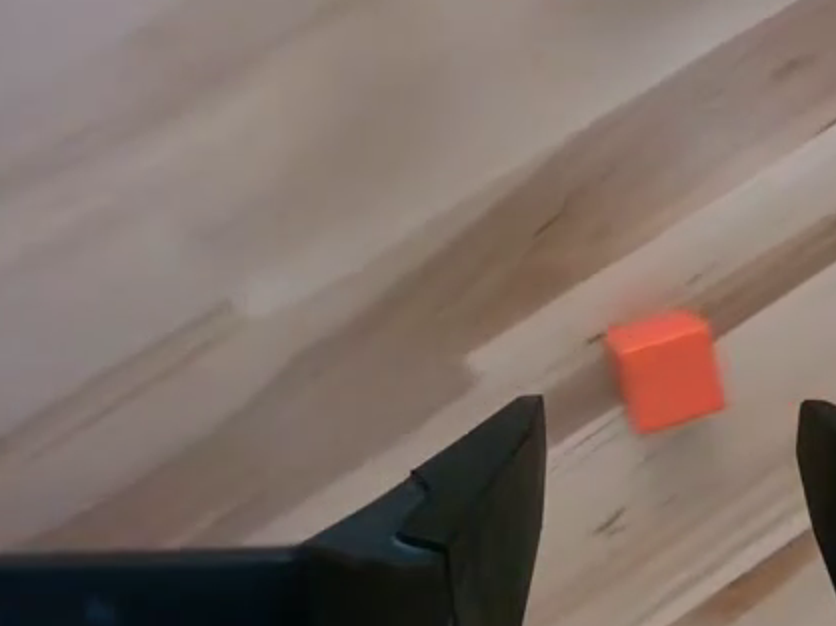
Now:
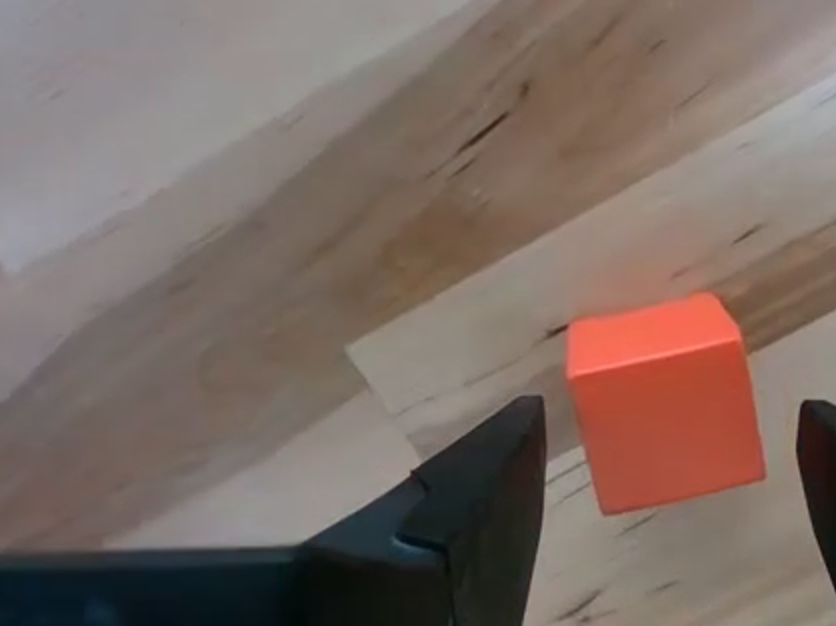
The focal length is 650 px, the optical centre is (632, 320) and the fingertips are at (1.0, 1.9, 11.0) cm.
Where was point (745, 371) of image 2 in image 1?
[711, 350]
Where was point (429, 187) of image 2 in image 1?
[514, 259]
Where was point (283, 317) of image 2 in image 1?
[426, 341]
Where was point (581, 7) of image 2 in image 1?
[604, 152]
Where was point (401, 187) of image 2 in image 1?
[498, 259]
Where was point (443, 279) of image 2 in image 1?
[524, 311]
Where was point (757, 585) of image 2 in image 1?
[728, 492]
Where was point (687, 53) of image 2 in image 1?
[665, 171]
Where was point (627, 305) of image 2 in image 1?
[635, 319]
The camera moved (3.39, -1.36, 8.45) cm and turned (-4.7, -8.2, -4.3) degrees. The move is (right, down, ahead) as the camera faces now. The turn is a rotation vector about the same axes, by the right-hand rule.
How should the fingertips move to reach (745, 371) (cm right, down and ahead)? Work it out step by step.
Same point in image 1: (711, 350)
Lens distortion: small
Without the rotation = (711, 350) rotated by (4.7, 8.2, 4.3) degrees = (807, 306)
Parallax in y = 306 - 371 = -65 px
Pixels from centre = 306 - 320 = -14 px
Depth = (focal length × move down - pixels from centre × move ahead) / parallax = (650 × (-1.36) - (-14) × 8.45) / (-65) = (-884 - (-118.3)) / (-65) = -765.7 / (-65) = 11.8 cm
Right of the camera = (x - centre x) × depth / focal length = (745 - 632) × 11.8 / 650 = 2.1 cm
Down from the camera = (y - centre y) × depth / focal length = (371 - 320) × 11.8 / 650 = 0.9 cm
From the fingertips = (right, down, depth) - fingertips = (2.1, 0.9, 11.8) - (1.0, 1.9, 11.0) = (1.1, -1.0, 0.8) cm
Is that point where the fingertips would close? maybe
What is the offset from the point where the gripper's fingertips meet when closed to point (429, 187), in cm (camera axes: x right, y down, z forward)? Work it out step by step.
Same point in image 1: (514, 259)
Lens distortion: small
Without the rotation = (514, 259) rotated by (4.7, 8.2, 4.3) degrees = (614, 201)
Parallax in x = 614 - 429 = 185 px
Pixels from centre = 614 - 632 = -18 px
Depth = (focal length × move right - pixels from centre × move ahead) / parallax = (650 × 3.39 - (-18) × 8.45) / 185 = (2203.5 - (-152.1)) / 185 = 2355.6 / 185 = 12.7 cm
Right of the camera = (x - centre x) × depth / focal length = (429 - 632) × 12.7 / 650 = -4.0 cm
Down from the camera = (y - centre y) × depth / focal length = (187 - 320) × 12.7 / 650 = -2.6 cm
From the fingertips = (right, down, depth) - fingertips = (-4.0, -2.6, 12.7) - (1.0, 1.9, 11.0) = (-5.0, -4.5, 1.7) cm
Is that point where the fingertips would close? no
